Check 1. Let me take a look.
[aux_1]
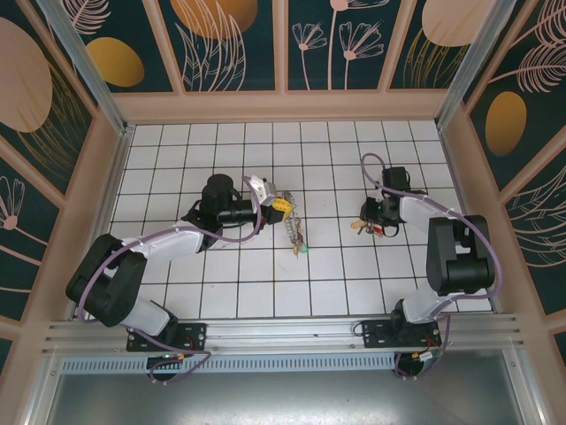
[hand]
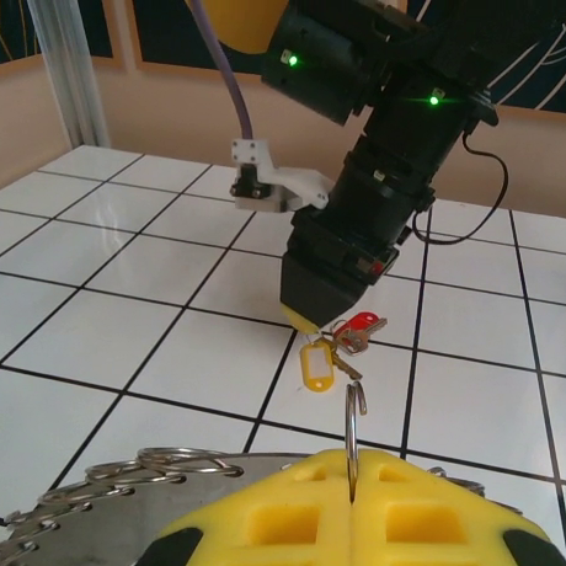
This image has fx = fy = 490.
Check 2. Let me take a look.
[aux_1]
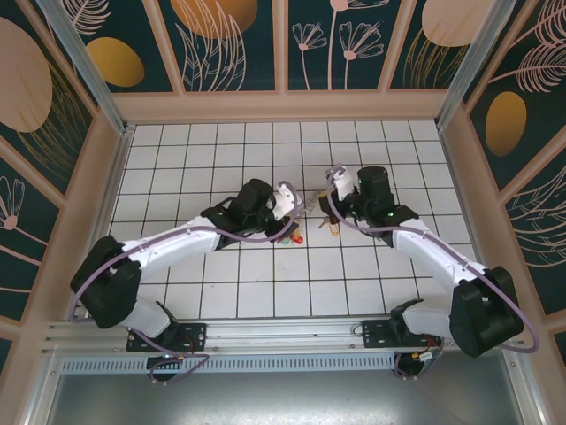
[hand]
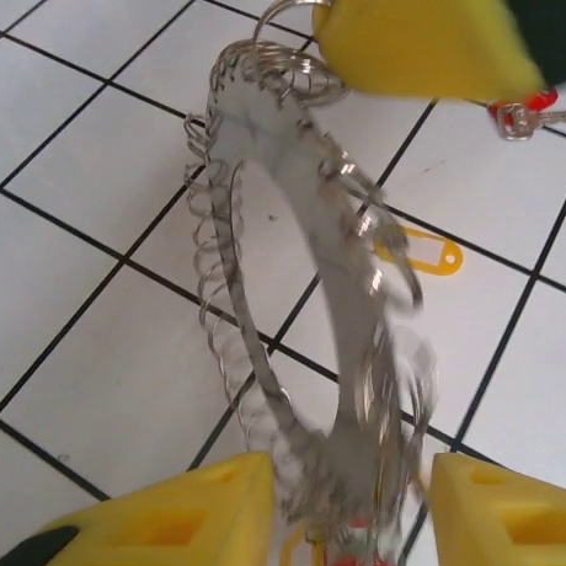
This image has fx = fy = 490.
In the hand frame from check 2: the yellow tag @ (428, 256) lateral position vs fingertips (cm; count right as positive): +4.2
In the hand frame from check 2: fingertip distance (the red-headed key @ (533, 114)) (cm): 27.8
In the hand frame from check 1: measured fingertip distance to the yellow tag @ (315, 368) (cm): 28.2
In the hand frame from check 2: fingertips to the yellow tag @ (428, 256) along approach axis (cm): 17.6
